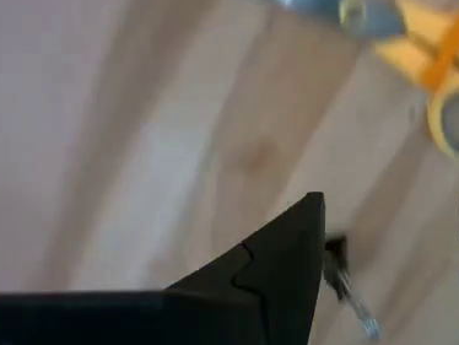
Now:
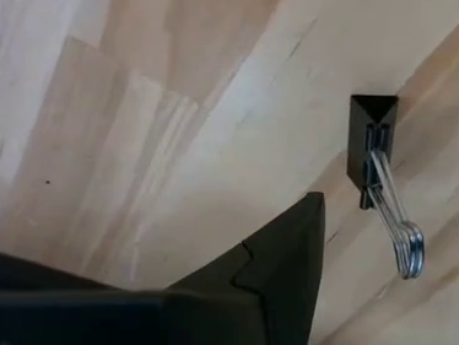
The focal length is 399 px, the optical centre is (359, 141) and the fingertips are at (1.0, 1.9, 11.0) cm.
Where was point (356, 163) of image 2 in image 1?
[329, 272]
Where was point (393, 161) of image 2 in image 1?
[350, 274]
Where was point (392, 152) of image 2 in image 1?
[348, 270]
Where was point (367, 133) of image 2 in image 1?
[333, 260]
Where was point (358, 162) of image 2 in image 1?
[330, 272]
